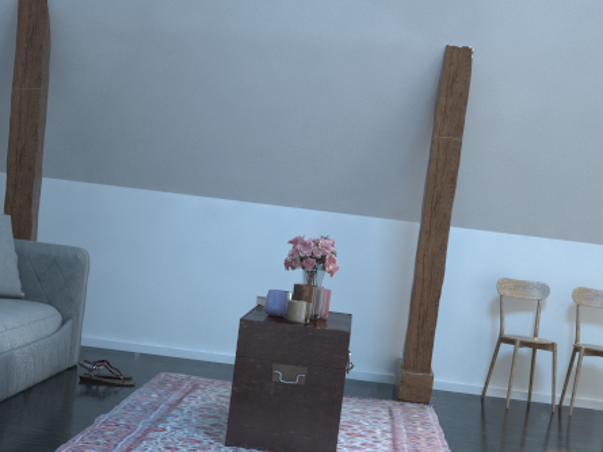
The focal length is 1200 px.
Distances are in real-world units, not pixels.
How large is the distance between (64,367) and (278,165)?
5.59 ft

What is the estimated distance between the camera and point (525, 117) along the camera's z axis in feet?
21.0

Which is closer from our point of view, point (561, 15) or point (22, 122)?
point (561, 15)

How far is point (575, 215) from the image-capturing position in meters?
6.79

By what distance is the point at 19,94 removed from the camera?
6.35 m

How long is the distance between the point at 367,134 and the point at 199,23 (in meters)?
1.10

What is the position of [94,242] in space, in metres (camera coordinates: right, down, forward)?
(-1.21, 0.10, 7.05)

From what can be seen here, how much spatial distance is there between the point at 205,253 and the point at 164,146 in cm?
68

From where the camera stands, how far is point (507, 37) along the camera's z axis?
610 cm

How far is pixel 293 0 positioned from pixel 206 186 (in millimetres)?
1350

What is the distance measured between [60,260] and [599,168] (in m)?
2.93

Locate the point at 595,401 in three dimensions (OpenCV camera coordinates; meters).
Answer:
(1.70, 1.01, 6.90)

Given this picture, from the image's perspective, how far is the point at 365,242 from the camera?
6.97 m

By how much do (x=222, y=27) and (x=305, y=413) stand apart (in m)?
2.48

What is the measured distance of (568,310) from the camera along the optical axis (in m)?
6.92

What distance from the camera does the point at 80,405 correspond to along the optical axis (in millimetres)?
5071

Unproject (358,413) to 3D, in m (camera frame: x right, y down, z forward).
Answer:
(0.27, 0.89, 5.71)

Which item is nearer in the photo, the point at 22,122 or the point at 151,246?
the point at 22,122

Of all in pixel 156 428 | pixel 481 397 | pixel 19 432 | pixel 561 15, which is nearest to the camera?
pixel 19 432

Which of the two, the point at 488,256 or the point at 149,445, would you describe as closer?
the point at 149,445

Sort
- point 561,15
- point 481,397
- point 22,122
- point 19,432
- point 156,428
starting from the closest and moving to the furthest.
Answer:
point 19,432 < point 156,428 < point 561,15 < point 22,122 < point 481,397

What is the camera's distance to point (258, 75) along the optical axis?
642cm

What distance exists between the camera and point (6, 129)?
22.5 feet
